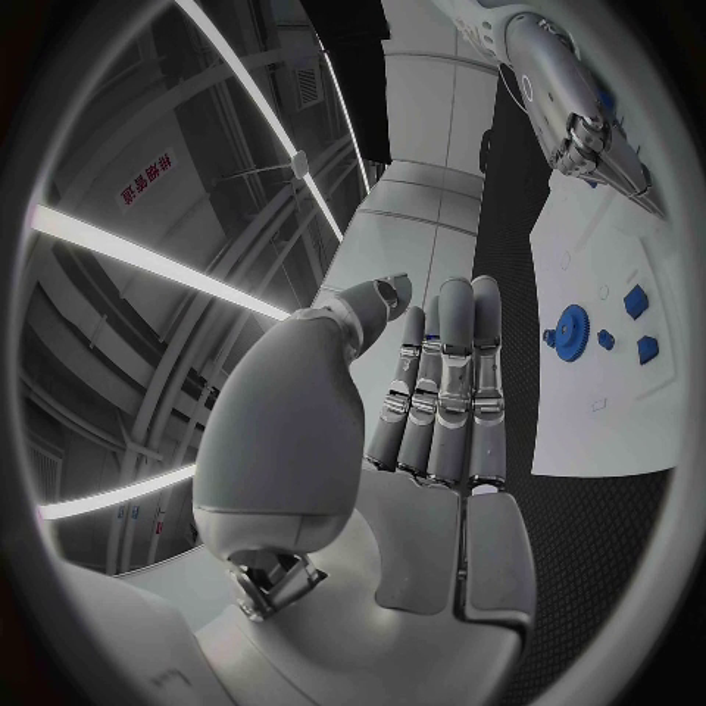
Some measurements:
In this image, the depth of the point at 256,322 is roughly 253 centimetres.
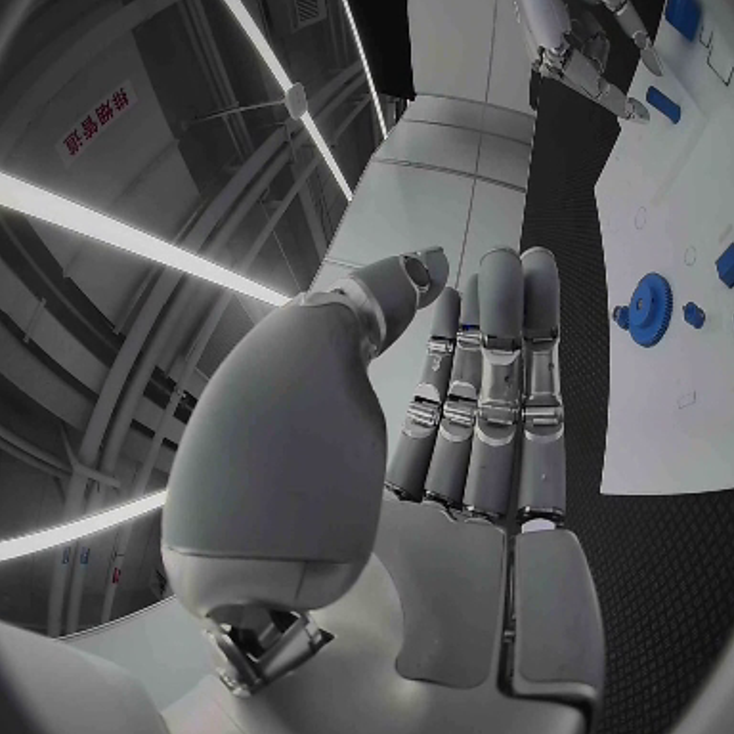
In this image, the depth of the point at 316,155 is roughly 249 centimetres.
